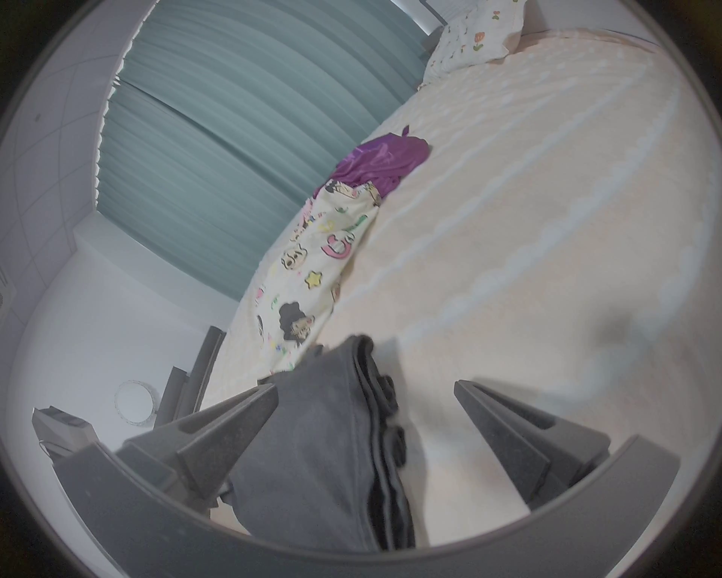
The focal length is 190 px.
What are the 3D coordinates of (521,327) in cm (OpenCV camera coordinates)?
(8.7, 2.0, 8.6)

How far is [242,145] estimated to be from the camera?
3.719ft

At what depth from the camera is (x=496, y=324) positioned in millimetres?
98

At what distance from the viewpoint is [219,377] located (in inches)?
24.42

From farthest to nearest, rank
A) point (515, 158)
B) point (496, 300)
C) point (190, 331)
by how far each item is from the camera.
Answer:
point (190, 331)
point (515, 158)
point (496, 300)

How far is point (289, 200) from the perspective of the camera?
149.6 cm

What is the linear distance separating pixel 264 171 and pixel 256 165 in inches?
3.33

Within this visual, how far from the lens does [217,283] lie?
7.000ft

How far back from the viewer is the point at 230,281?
2.124 meters

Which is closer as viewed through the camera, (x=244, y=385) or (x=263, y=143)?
(x=244, y=385)

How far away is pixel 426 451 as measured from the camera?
0.288 ft

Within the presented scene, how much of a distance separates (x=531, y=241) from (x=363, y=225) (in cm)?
20.9

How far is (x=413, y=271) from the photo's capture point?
0.171 metres

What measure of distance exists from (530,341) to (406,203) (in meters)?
0.211

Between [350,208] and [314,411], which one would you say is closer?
[314,411]

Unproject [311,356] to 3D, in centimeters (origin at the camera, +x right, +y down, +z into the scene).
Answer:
(-5.4, 7.4, 20.5)

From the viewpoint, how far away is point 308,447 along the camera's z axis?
0.388ft

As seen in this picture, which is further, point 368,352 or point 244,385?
point 244,385

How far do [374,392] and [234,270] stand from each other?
2.420 m

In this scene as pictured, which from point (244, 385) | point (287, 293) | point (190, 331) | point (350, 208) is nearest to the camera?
point (287, 293)

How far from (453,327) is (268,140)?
170.0 centimetres

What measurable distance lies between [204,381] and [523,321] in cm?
248.9

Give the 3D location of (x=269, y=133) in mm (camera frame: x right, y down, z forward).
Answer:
(-672, -1138, 1109)
